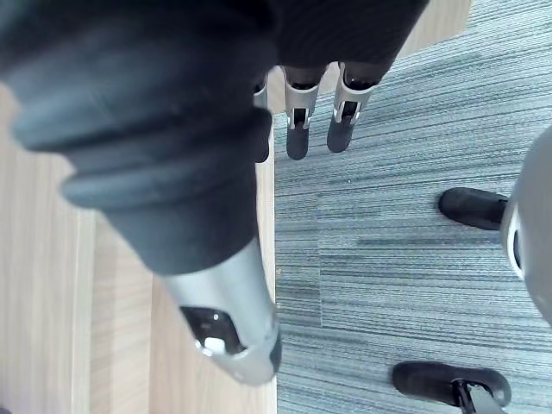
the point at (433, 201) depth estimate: 52 cm
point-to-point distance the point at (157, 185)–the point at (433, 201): 59 cm
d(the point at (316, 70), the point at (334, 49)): 5 cm
